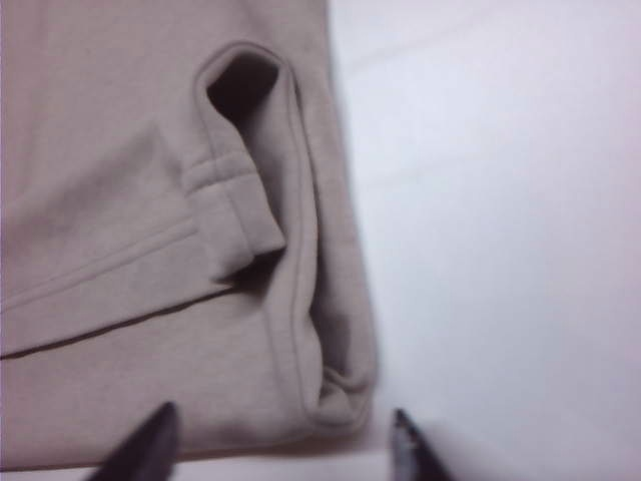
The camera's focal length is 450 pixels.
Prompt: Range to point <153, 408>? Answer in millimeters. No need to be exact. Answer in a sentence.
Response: It's 148 millimeters away.

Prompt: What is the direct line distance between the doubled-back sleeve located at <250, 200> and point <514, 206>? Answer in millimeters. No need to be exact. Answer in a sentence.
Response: It's about 61 millimeters.

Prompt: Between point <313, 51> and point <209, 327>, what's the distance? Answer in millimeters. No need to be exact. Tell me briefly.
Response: approx 87 millimeters

